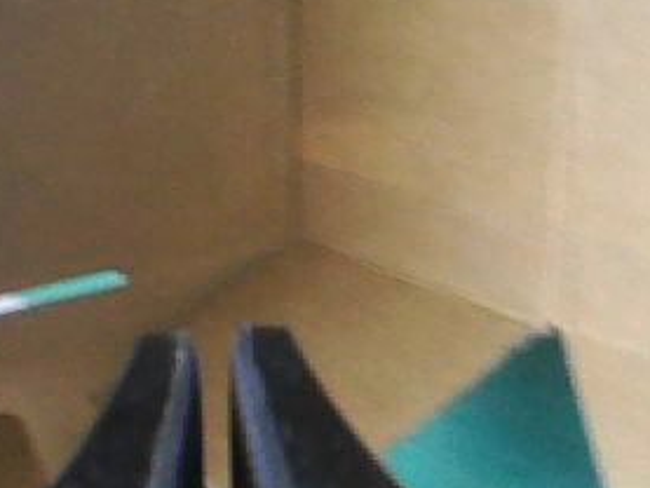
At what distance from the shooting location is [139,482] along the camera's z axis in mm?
88

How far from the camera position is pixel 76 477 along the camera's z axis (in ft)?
0.293

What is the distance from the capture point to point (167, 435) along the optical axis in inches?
3.75

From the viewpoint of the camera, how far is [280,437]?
0.311 ft

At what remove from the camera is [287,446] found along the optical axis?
94mm

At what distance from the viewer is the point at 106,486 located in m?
0.088

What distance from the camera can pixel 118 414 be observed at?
0.324 feet
